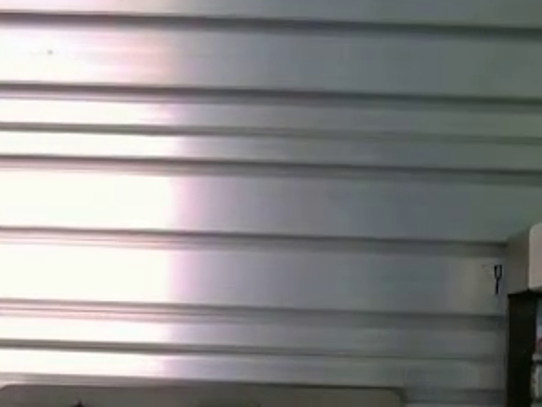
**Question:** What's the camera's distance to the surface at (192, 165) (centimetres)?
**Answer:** The camera is 40.6 centimetres from the surface at (192, 165).

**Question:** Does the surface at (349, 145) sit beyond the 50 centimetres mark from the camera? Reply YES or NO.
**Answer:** NO

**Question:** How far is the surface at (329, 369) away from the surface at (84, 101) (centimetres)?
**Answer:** Somewhere around 19.9 centimetres.

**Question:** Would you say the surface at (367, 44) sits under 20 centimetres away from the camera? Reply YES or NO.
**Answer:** NO

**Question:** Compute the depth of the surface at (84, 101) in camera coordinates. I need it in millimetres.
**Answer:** Somewhere near 416 millimetres.

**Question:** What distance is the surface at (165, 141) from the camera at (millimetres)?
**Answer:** It's about 409 millimetres away.

